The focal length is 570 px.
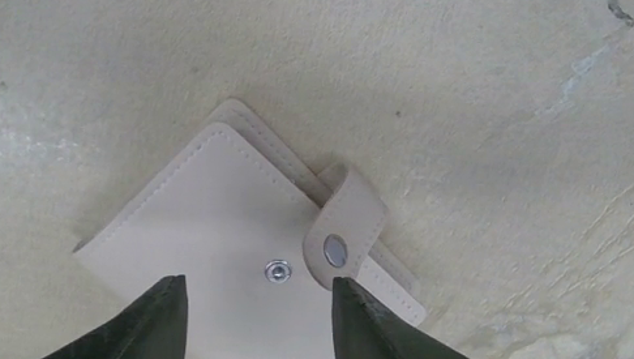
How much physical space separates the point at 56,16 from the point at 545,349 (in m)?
0.23

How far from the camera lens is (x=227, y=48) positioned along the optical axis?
0.18m

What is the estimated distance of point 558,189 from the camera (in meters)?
0.21

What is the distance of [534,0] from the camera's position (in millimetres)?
185

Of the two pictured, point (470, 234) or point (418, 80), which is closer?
point (418, 80)

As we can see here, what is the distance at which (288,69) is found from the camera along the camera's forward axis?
0.18 meters

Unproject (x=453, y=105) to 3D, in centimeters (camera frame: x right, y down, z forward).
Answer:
(4.5, -2.5, 19.5)

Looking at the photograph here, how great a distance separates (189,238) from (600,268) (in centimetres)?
15.9

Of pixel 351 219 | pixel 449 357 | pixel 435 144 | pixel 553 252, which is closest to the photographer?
pixel 449 357

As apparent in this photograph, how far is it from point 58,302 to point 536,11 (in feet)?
0.64

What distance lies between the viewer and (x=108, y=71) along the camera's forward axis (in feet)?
0.57

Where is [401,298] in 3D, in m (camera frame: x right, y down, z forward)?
(0.031, 0.045, 0.216)

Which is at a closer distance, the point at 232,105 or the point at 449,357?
the point at 449,357

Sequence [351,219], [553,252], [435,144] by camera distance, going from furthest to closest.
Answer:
[553,252] → [435,144] → [351,219]

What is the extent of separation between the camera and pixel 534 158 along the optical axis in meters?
0.21

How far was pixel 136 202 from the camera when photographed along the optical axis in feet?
0.63

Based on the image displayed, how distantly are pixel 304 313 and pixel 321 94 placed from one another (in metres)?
0.09

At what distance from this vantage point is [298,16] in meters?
0.18

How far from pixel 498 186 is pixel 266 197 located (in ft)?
0.27

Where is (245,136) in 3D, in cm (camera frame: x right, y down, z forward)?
(-2.4, -1.4, 18.9)

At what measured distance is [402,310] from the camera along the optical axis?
0.22 meters

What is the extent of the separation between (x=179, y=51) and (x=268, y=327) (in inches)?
4.27

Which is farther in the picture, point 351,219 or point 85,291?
point 85,291
